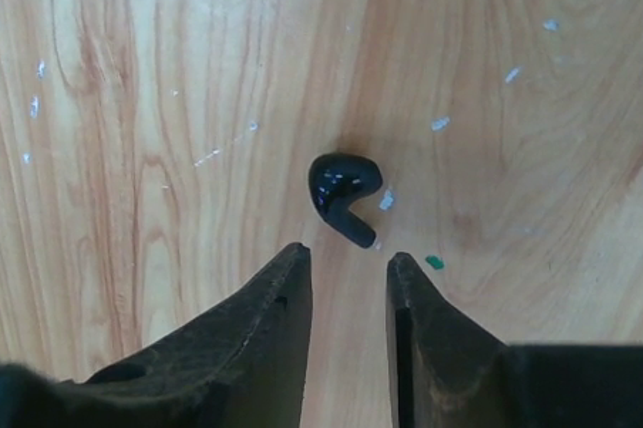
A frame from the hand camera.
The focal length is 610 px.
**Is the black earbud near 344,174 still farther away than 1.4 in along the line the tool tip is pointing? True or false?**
false

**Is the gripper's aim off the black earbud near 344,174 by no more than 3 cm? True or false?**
true

